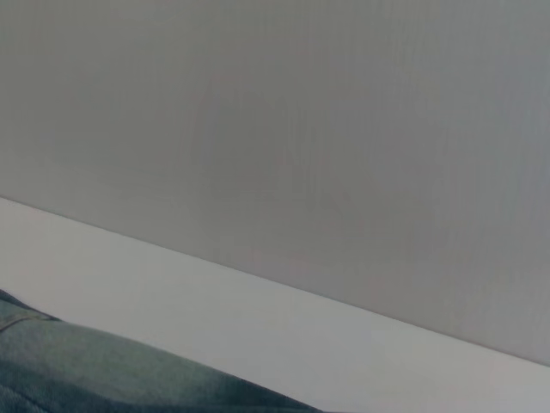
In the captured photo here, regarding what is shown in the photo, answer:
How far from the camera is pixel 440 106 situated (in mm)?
294

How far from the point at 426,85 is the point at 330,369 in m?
0.175

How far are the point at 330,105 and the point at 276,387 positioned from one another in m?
0.172

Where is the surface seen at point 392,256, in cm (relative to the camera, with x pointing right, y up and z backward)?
(7.4, -3.2, -34.4)

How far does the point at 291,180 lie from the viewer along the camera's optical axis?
0.357 m

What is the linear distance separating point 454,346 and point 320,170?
14.3cm

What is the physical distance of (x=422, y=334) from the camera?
34.9 cm

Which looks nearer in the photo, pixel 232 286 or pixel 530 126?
pixel 530 126

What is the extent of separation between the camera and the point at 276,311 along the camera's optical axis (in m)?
0.367

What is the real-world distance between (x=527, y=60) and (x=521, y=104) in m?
0.022

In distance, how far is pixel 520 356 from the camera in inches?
13.03

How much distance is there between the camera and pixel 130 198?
0.438 meters

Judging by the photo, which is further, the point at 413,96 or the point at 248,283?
the point at 248,283

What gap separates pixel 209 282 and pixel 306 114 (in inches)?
5.97

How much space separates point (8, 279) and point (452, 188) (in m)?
0.324

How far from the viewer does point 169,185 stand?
0.412m

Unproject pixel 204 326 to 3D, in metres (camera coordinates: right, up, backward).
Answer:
(-0.051, -0.080, -0.350)

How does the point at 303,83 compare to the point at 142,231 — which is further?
the point at 142,231

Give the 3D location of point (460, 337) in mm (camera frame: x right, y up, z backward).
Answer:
(118, -85, -345)

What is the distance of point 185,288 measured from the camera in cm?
39.0

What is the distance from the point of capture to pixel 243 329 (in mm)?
348
